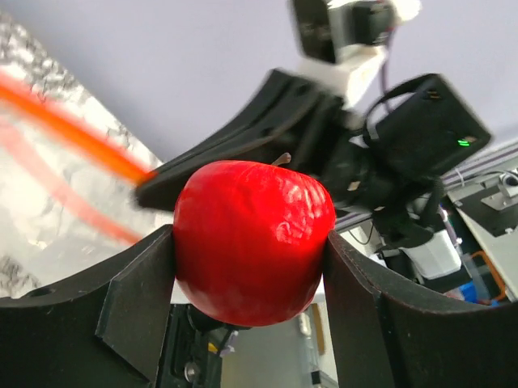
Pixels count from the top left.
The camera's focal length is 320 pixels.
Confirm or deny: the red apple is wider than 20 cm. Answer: no
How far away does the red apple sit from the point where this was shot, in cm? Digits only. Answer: 11.6
